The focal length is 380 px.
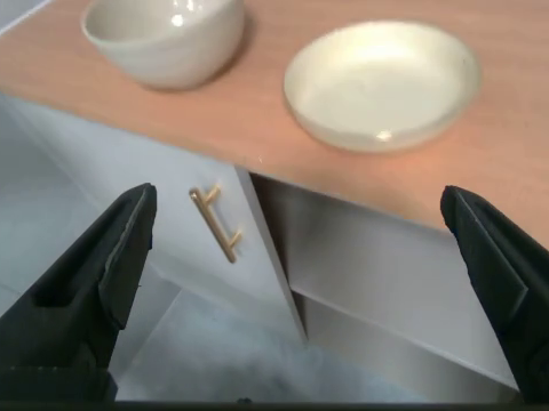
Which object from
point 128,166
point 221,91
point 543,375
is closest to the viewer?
point 543,375

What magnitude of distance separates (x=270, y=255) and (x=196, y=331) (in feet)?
2.114

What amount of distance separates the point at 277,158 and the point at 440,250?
42.6 centimetres

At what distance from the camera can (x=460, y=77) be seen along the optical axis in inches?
10.58

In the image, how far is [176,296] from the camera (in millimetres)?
1088

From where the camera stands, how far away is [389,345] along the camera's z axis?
76.2 centimetres

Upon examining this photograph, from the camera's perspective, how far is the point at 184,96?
1.044ft

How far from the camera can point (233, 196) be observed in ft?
1.285

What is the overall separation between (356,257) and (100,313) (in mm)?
547

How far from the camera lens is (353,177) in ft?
0.778

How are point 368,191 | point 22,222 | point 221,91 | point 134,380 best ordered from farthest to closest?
point 134,380, point 22,222, point 221,91, point 368,191

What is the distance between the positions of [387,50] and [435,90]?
57mm

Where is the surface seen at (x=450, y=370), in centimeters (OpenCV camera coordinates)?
(33.4, 31.5, 71.4)

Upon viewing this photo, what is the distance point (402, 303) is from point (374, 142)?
37.9 centimetres

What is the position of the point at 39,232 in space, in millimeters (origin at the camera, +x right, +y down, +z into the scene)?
(-418, 48, 664)

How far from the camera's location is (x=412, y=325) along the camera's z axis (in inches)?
20.57

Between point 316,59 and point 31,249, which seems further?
point 31,249

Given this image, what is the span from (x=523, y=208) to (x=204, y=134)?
0.212 metres

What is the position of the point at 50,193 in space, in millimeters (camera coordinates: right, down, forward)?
(-395, -21, 660)

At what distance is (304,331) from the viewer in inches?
29.93

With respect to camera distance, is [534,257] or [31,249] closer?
[534,257]

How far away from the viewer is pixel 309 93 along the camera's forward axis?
0.292 m

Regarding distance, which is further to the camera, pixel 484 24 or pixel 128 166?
pixel 128 166
